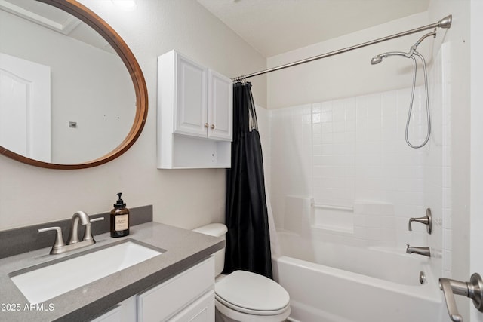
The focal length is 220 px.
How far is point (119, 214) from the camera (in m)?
1.038
